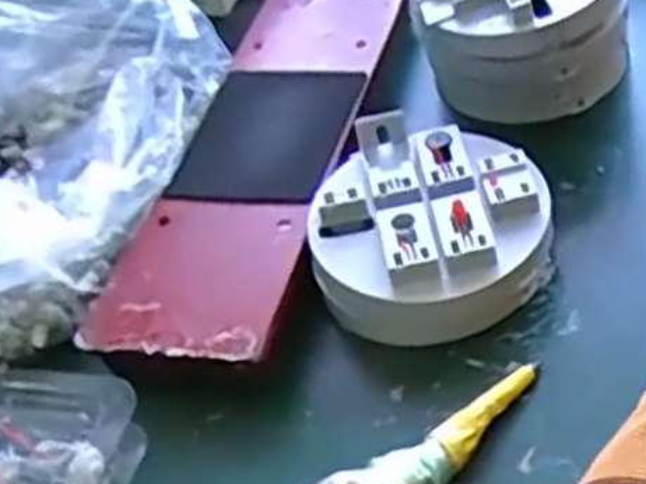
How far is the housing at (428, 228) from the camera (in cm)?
44.3
